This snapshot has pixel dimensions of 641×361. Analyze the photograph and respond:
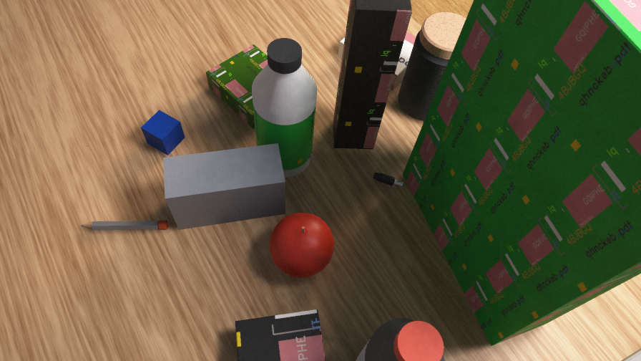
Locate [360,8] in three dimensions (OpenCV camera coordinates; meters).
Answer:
(0.032, -0.139, 0.383)

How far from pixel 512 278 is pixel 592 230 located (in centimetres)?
10.8

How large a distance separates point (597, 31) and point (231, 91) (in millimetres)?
393

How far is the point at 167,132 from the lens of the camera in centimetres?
51.3

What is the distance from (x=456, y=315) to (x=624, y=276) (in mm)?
182

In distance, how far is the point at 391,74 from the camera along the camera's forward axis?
447 mm

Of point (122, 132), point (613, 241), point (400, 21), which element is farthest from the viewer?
point (122, 132)

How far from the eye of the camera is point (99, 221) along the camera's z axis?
0.48 meters

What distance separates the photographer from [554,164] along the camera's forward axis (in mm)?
303

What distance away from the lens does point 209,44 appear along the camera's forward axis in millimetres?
625

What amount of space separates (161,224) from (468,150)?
11.99 inches

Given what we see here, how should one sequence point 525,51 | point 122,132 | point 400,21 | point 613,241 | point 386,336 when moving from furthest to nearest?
point 122,132 > point 400,21 > point 386,336 > point 525,51 > point 613,241

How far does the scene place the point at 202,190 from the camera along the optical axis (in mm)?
437

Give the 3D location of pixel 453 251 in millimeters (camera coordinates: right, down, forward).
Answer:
(132, 70, 469)

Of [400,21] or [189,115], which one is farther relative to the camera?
[189,115]

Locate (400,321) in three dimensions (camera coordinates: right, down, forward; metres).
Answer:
(0.058, 0.103, 0.347)

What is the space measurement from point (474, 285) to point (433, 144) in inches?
5.45

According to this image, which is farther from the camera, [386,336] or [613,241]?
[386,336]

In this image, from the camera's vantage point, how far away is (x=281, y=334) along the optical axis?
0.41m

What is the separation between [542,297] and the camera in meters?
0.35

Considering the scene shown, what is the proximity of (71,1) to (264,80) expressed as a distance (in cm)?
39.8

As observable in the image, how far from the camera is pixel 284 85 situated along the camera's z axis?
16.51 inches

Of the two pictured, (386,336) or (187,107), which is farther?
(187,107)
